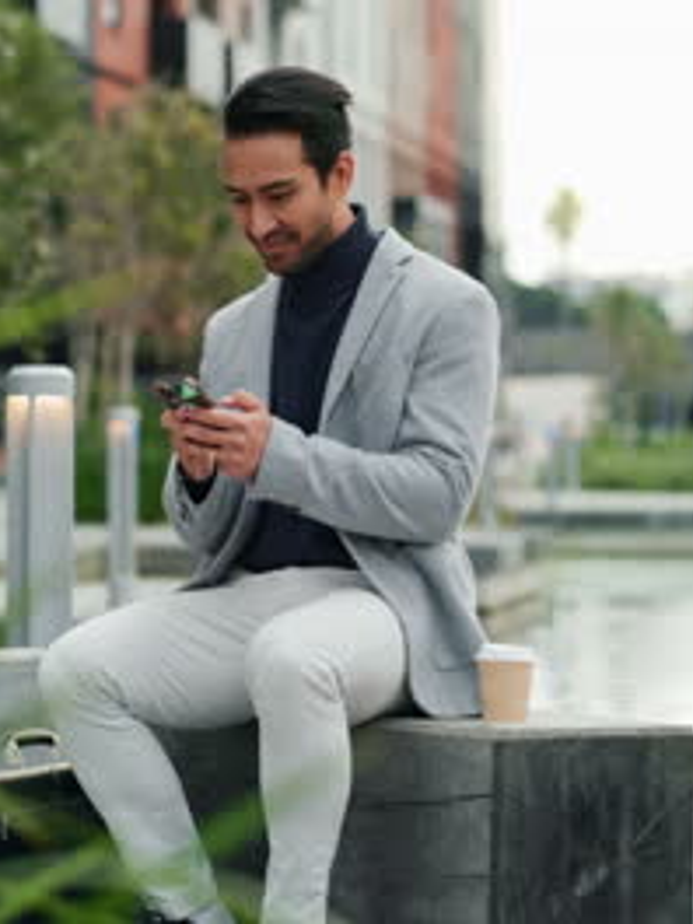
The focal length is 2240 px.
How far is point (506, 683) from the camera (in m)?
3.125
